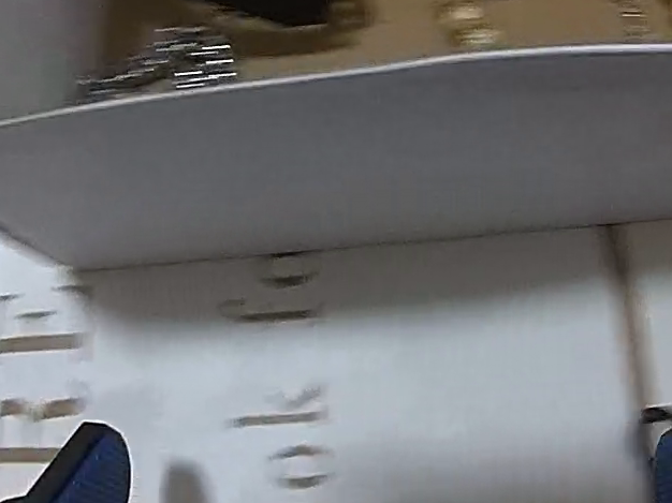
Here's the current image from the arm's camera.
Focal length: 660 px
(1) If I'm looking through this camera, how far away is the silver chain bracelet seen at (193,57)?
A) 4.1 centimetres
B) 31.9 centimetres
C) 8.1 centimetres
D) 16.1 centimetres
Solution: D)
